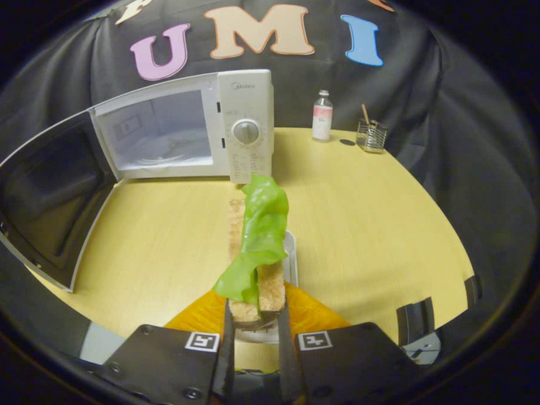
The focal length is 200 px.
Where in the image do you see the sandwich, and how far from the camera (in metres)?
(257,253), 0.111 metres

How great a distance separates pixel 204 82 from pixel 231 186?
9.53 inches

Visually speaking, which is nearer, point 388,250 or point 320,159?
point 388,250

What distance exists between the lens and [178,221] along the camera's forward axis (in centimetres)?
31.1

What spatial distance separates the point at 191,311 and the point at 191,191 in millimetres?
330

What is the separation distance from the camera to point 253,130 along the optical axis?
294 millimetres

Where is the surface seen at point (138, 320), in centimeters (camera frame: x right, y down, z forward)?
(-17.4, 18.5, 16.1)

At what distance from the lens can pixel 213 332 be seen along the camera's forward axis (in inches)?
2.80

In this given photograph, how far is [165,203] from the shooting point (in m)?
0.346

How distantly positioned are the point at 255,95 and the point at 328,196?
0.829 feet

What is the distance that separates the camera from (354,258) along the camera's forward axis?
0.258 m

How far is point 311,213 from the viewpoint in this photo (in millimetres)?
334

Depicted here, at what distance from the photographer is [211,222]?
312 millimetres

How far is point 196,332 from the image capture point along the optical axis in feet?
0.208

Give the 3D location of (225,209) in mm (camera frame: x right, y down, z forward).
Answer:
(-82, 14, 340)

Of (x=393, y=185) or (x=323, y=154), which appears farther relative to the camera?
(x=323, y=154)

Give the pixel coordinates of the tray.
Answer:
(291, 253)

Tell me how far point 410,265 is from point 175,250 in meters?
0.389

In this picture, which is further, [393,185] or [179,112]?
[393,185]
